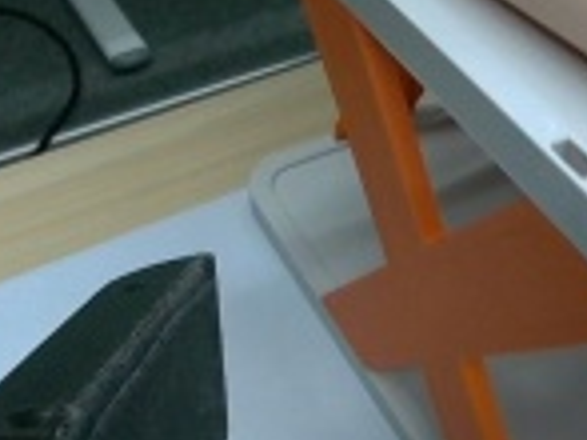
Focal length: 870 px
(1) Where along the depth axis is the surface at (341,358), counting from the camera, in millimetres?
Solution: About 330mm.
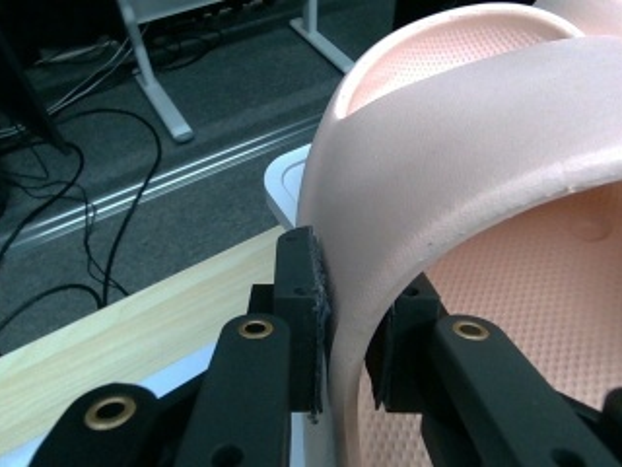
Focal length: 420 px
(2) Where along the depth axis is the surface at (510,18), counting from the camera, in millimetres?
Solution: About 157mm.
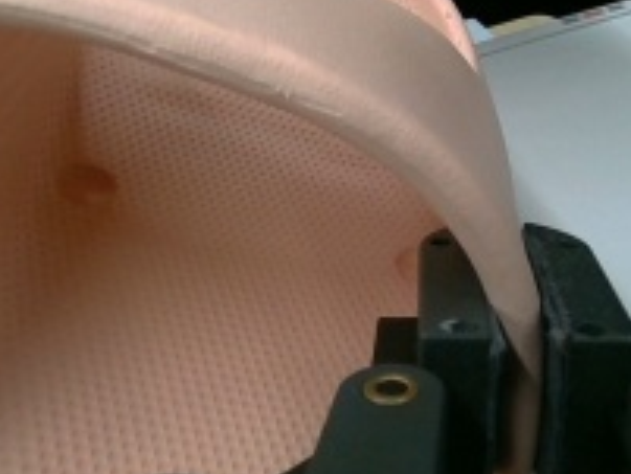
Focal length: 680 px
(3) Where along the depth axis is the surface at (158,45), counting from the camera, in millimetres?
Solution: About 73mm.
